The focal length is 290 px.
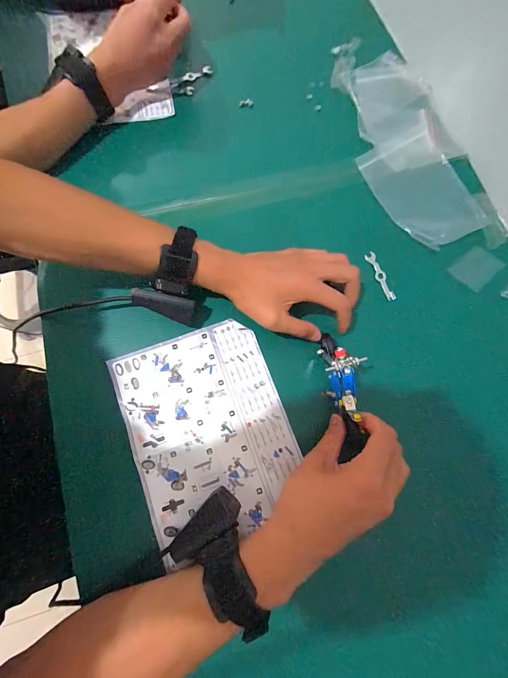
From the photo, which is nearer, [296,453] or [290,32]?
[296,453]

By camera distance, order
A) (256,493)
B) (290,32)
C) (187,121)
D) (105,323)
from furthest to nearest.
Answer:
(290,32), (187,121), (105,323), (256,493)

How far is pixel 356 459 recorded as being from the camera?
254mm

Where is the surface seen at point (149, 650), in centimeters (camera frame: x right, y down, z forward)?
(-8.0, 23.8, 21.4)

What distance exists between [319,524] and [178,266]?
10.39 inches

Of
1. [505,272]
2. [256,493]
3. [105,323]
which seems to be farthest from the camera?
[505,272]

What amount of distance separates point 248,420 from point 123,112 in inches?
17.96

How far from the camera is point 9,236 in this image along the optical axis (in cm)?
24.5

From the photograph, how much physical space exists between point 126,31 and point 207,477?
54.5cm

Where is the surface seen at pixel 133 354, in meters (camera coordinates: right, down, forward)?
(-0.139, 0.020, 0.331)

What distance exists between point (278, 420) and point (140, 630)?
8.21 inches

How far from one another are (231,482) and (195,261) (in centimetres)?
23.3

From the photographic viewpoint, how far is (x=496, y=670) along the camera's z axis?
42.1cm

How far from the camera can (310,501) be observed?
0.245 m

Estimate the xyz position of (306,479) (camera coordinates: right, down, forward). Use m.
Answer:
(0.046, 0.126, 0.259)

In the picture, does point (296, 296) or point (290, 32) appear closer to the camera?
point (296, 296)

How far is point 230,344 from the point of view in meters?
0.345

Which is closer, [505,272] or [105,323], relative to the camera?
[105,323]

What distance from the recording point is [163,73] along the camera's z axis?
1.385ft

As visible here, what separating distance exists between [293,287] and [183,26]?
1.249 feet

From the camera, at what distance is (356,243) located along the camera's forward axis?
0.411 metres

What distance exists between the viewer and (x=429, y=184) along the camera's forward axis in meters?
0.421

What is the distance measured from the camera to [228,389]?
13.02 inches
